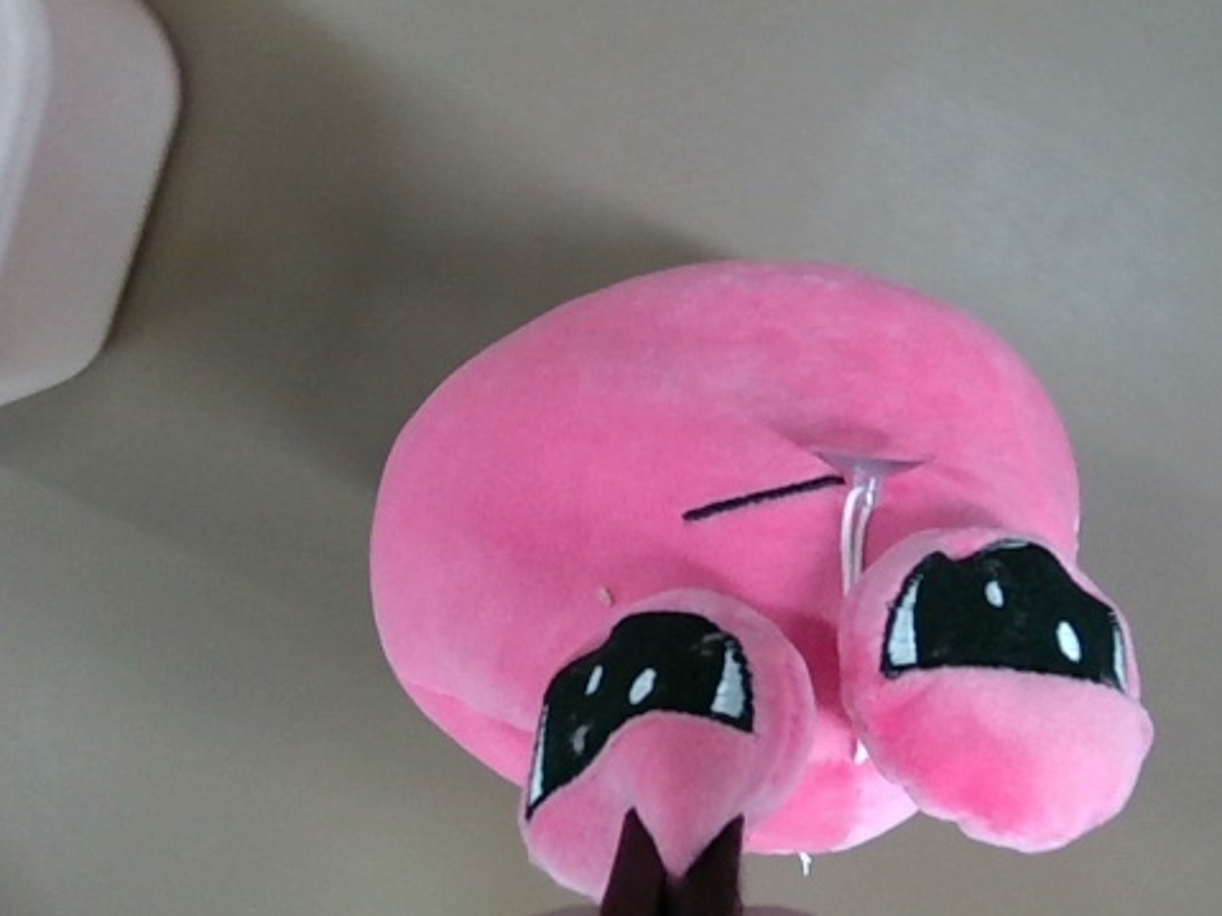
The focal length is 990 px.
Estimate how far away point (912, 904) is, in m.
0.57
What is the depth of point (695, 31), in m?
0.44
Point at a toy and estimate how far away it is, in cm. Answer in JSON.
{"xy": [728, 537], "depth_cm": 19.5}
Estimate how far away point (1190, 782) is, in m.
0.54
